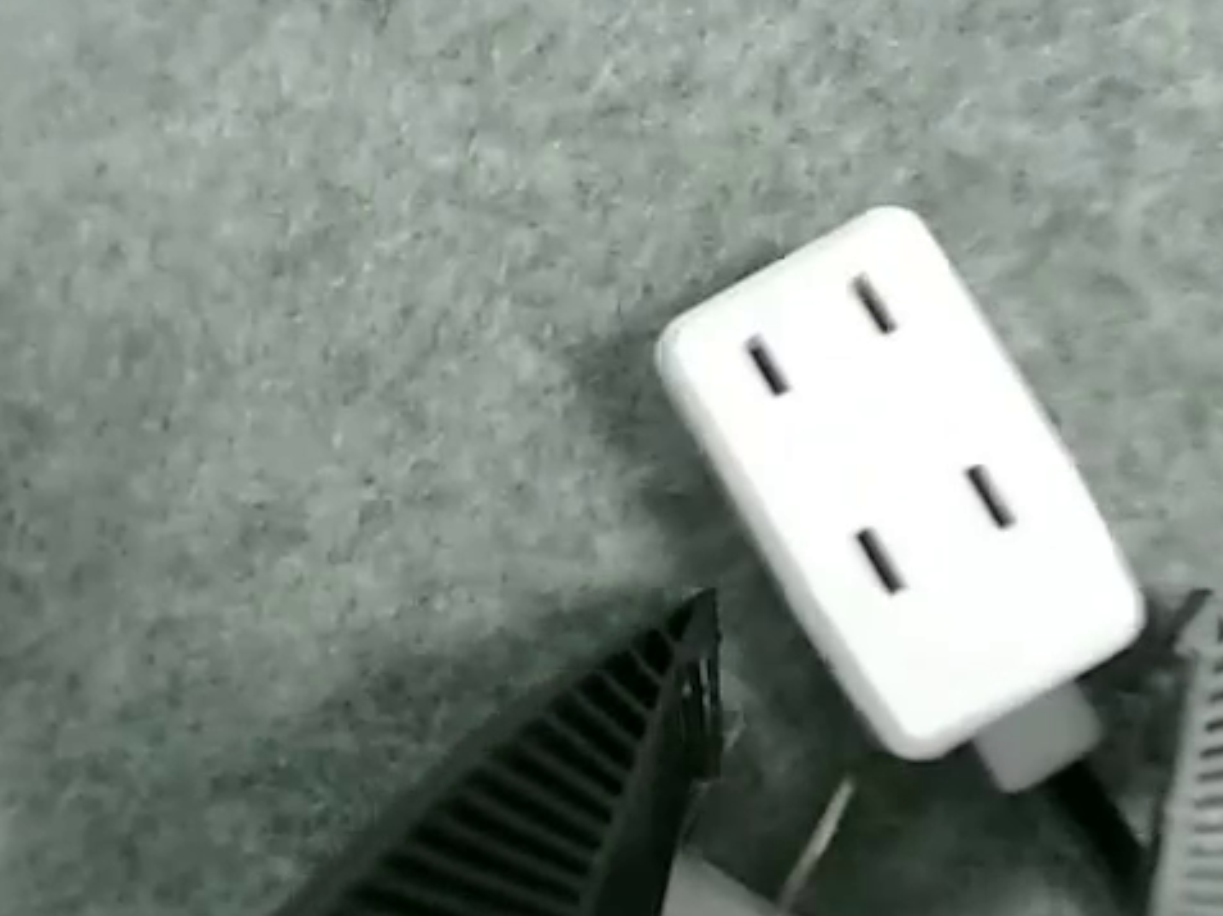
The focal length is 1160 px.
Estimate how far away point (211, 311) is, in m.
0.139
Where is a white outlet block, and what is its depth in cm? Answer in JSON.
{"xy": [901, 504], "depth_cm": 10.7}
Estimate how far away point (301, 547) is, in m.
0.132
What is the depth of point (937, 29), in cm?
13.8
